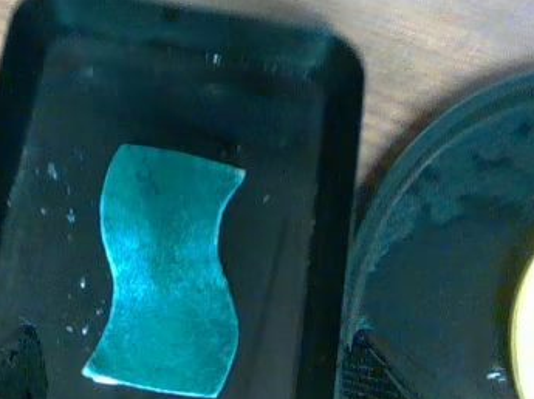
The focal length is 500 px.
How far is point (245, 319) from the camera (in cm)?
27.0
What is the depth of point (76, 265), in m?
0.27
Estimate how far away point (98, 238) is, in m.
0.27
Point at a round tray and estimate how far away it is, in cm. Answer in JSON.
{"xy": [440, 208], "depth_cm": 28.9}
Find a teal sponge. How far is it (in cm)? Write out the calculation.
Pixel: (166, 269)
Edges: (156, 392), (181, 154)
Span in the image = √((181 - 156)² + (392 - 154)²) = 239 px
Actual span ≈ 11.4 cm
Depth = focal length × actual span / span in the image = 500 × 11.4 / 239 = 23.8 cm
